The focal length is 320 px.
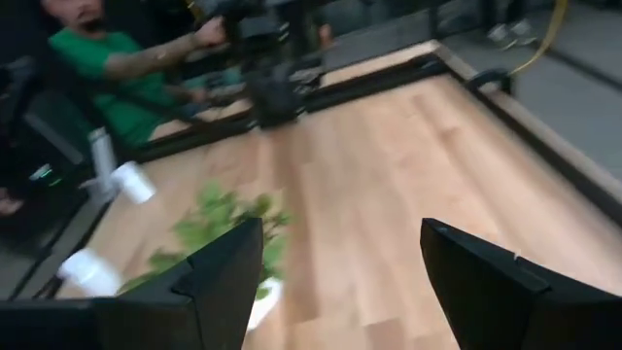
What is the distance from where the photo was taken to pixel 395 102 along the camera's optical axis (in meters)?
0.616

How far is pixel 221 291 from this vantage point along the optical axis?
70 mm

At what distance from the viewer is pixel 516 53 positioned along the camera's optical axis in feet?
7.302

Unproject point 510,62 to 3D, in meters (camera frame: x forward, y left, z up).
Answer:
(2.174, -1.345, 0.790)

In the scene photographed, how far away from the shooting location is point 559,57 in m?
2.050

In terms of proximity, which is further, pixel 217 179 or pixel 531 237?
pixel 217 179

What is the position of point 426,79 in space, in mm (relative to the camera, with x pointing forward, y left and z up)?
(649, -225, 200)

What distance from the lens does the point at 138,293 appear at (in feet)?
0.198

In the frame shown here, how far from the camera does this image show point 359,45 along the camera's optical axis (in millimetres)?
3015

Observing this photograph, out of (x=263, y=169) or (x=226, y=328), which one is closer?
(x=226, y=328)

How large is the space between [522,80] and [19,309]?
243.8 cm

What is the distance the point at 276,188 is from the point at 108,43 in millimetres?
1316

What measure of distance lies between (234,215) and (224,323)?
0.248 meters

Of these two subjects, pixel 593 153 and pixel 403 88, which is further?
pixel 593 153

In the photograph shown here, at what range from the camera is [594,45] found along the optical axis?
2.044 m

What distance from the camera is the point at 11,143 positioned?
68.3 cm

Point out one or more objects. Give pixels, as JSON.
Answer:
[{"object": "green shirt", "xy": [134, 112]}]

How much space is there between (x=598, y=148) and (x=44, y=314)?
1.921 meters
